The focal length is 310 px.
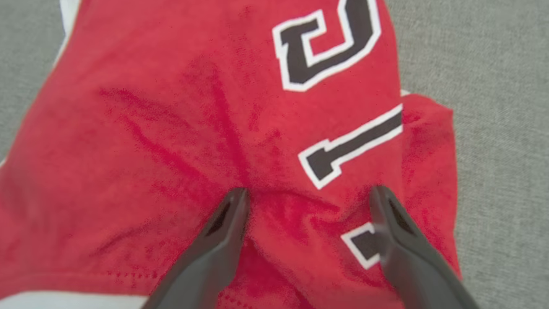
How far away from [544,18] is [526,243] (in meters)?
0.133

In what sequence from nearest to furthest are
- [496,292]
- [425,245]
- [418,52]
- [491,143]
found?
[425,245] < [496,292] < [491,143] < [418,52]

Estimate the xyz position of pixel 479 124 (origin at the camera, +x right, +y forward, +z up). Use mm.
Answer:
(100, 142, 15)

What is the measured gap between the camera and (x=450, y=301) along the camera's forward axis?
2.45 inches

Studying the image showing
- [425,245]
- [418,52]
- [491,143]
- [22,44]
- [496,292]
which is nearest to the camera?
[425,245]

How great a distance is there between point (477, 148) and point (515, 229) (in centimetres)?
4.0

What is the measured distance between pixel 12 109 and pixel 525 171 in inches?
10.76

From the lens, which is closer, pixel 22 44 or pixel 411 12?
pixel 411 12

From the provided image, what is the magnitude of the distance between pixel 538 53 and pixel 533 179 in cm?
7.5

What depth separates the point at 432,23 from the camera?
168 mm

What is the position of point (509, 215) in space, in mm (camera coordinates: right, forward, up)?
(105, 126, -27)

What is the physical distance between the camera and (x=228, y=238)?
0.085m

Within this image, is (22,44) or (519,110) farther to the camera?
(22,44)

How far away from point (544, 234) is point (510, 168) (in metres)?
0.032

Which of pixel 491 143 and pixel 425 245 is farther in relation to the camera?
pixel 491 143

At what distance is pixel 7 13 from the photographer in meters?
0.214

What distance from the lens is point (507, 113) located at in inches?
5.63

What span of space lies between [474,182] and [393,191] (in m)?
0.054

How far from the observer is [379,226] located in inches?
3.50

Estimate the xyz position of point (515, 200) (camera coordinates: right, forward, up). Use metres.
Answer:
(0.109, 0.128, -0.021)

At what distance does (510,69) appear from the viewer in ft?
0.499

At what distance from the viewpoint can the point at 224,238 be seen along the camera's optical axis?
84 millimetres

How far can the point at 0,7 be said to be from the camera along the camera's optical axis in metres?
0.218
